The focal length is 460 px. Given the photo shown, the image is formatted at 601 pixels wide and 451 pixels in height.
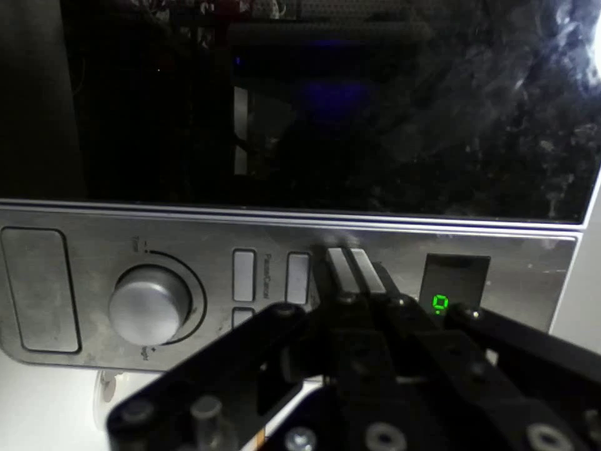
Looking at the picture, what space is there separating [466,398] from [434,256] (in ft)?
0.32

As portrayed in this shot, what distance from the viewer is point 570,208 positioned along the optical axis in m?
0.18

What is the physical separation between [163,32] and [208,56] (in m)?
0.02

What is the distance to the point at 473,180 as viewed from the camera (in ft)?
0.57

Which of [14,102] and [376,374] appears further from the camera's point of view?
[14,102]

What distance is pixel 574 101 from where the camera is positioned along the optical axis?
16.3cm

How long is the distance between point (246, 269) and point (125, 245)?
0.165 ft

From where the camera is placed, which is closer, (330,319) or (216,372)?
(216,372)

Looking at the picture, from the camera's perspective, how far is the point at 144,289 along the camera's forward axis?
179 mm

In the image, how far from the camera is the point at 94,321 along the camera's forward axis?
0.20m

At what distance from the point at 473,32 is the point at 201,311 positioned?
0.15 metres

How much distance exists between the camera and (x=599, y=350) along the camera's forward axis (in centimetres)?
77.0

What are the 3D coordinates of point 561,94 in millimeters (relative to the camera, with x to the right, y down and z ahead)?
(88, -45, 162)

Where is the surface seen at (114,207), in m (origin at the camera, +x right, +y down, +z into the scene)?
(-0.074, -0.007, 0.178)

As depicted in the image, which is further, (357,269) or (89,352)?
(89,352)

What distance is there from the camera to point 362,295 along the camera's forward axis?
135 millimetres

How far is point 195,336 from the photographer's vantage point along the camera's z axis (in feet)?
0.65
